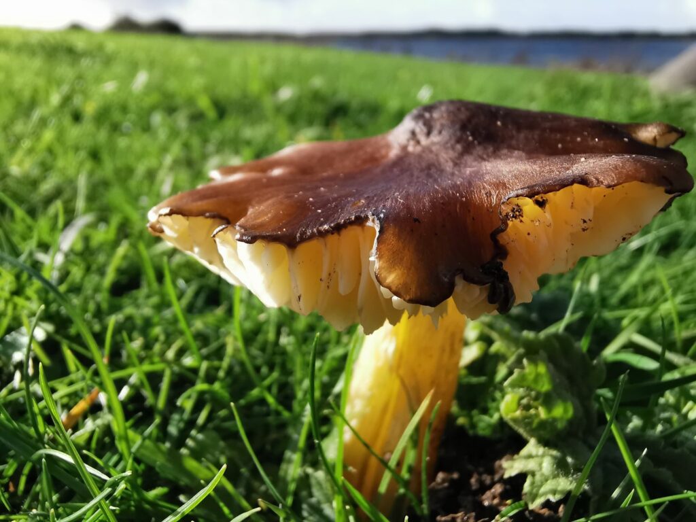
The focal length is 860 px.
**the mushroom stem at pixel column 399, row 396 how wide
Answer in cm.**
Approx. 1.3 cm.

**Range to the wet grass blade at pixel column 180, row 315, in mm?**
Approx. 117 mm.

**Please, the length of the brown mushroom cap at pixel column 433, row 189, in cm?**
Approx. 5.9 cm.

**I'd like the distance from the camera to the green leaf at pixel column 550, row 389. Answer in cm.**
Approx. 10.0 cm.

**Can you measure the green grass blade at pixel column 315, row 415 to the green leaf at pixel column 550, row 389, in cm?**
Approx. 2.7 cm.

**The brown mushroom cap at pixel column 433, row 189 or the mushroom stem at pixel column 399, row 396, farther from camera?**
The mushroom stem.

